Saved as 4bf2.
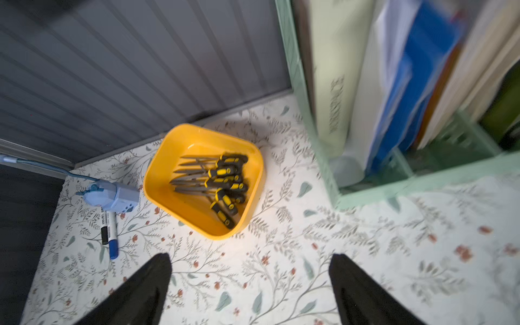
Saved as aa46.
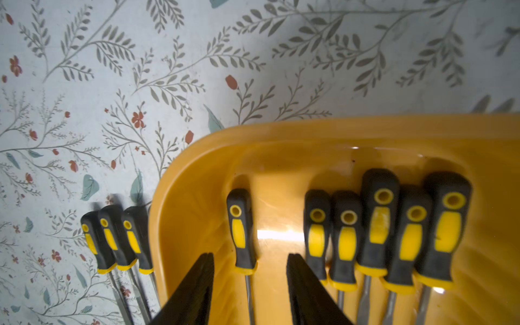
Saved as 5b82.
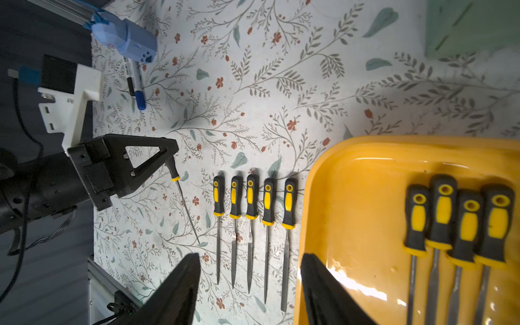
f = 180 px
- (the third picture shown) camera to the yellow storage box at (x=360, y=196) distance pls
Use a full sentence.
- The distance between the lens and the yellow storage box at (x=360, y=196) is 0.201 metres.
